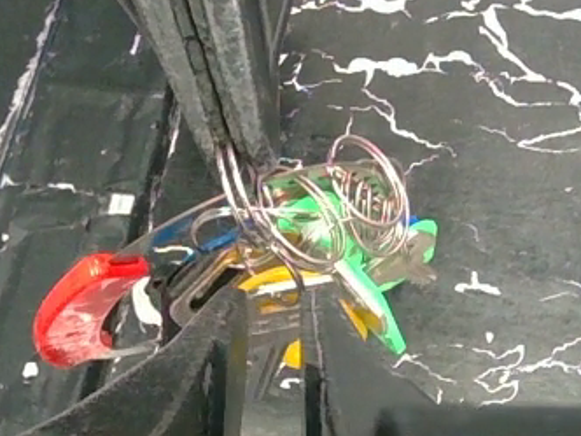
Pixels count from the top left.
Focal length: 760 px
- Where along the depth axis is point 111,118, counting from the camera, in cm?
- 33.4 centimeters.
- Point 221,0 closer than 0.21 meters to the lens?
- Yes.
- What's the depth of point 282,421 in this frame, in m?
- 0.275 meters.
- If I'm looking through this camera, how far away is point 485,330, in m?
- 0.278 meters.
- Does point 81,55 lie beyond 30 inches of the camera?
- No.
